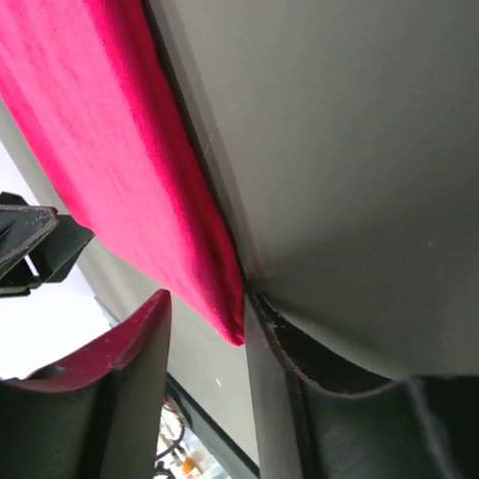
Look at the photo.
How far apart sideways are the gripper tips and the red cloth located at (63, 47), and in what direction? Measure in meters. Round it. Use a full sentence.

Laterally, the red cloth located at (63, 47) lies away from the gripper tips by 0.05 m left.

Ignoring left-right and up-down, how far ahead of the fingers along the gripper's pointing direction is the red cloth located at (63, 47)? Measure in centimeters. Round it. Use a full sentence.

Looking down the gripper's axis, the fingertips are behind the red cloth located at (63, 47) by 5 cm.

